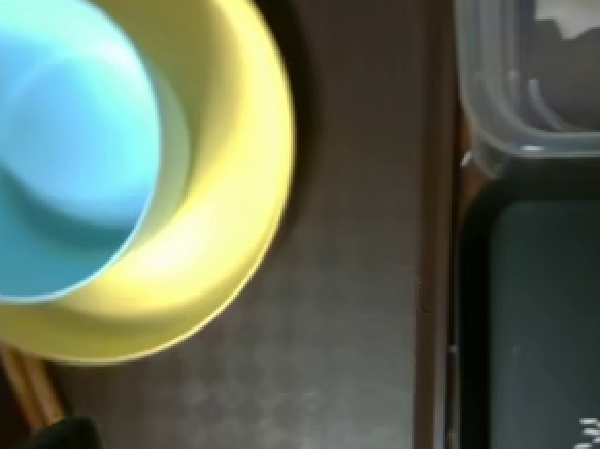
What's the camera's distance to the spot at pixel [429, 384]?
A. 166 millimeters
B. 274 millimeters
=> B
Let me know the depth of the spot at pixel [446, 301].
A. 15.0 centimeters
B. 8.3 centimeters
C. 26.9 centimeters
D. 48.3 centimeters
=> C
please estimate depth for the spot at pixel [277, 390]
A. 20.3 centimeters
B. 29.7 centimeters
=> B
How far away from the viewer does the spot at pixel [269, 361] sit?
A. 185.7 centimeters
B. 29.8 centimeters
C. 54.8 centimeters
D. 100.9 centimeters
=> B
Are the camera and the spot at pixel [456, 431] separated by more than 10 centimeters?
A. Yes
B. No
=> A
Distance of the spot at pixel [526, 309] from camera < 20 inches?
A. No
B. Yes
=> B
